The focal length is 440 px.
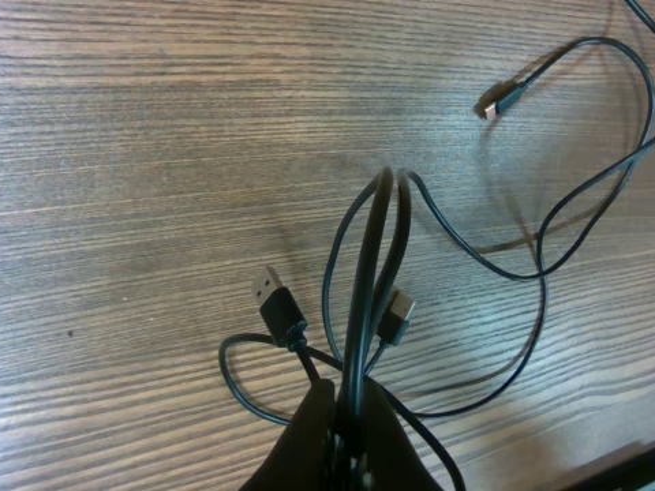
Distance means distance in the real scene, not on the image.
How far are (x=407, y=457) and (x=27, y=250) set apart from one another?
0.591 feet

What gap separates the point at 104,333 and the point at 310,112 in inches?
5.36

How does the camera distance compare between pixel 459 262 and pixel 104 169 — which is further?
pixel 459 262

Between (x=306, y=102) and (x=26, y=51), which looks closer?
(x=26, y=51)

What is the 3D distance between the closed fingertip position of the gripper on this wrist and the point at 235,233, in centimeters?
12.9

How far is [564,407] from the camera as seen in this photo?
1.143ft

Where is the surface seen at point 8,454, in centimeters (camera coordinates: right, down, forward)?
(-14.3, 9.4, 20.4)

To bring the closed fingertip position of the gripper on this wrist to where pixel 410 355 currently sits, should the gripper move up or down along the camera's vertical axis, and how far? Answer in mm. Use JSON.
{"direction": "down", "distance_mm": 34}

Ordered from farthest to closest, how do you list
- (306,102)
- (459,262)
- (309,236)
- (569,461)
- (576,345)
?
1. (569,461)
2. (576,345)
3. (459,262)
4. (309,236)
5. (306,102)

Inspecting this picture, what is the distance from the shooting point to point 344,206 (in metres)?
0.225

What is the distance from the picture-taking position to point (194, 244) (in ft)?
0.670

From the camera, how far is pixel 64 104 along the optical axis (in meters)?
0.171

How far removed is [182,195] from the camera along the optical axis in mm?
196

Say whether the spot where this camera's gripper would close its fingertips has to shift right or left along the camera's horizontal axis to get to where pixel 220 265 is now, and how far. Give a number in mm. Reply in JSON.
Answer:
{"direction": "left", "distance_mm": 54}

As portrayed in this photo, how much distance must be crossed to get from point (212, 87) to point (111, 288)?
0.318ft

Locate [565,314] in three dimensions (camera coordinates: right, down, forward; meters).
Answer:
(0.173, 0.050, 0.313)

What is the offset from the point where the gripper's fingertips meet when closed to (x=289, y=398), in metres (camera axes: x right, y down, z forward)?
(-0.025, 0.052, 0.153)

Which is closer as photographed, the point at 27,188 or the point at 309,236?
the point at 27,188

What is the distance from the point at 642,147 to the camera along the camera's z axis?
286 millimetres

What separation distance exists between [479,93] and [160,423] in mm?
238

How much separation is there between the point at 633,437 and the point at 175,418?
1.386ft

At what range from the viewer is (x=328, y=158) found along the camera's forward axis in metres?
0.214

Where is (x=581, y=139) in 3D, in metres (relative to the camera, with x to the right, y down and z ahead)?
(0.159, -0.066, 0.267)

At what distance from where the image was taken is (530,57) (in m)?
0.236

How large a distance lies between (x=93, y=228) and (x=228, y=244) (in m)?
0.056

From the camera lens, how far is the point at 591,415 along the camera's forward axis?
367 millimetres

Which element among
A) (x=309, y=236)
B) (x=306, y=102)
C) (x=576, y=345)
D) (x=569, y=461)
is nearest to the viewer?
(x=306, y=102)
